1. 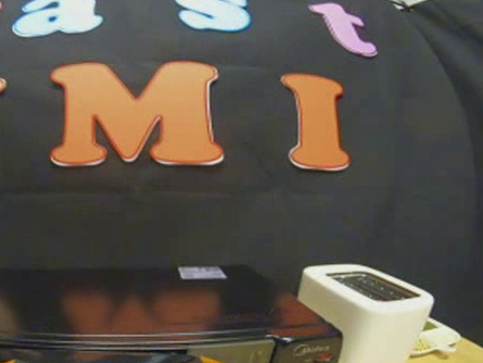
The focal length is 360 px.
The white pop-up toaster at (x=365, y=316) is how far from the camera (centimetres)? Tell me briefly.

About 38.9 cm.

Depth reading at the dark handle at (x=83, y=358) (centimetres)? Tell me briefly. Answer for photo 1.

That's 18.2 cm.

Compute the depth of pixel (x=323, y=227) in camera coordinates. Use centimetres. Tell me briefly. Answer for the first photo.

It's roughly 80.3 cm from the lens.

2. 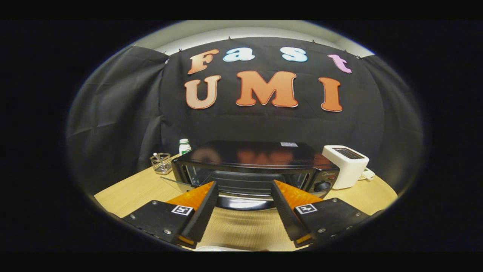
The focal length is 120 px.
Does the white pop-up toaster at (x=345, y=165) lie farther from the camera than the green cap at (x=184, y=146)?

no

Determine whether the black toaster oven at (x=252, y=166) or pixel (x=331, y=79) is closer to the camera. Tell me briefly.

the black toaster oven at (x=252, y=166)

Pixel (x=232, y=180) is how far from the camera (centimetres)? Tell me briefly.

Estimated at 37.5 cm.

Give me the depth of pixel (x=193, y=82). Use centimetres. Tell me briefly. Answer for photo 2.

About 70.3 cm.

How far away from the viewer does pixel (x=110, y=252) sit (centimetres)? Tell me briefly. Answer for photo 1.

Close to 68.1 cm.

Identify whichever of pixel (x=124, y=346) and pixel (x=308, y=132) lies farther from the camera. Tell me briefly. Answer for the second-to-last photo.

Pixel (x=308, y=132) is deeper.

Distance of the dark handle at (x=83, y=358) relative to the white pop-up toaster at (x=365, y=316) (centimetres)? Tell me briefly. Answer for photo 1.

33.3 cm

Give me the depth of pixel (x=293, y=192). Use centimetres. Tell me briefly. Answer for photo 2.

Estimated at 11.5 cm.

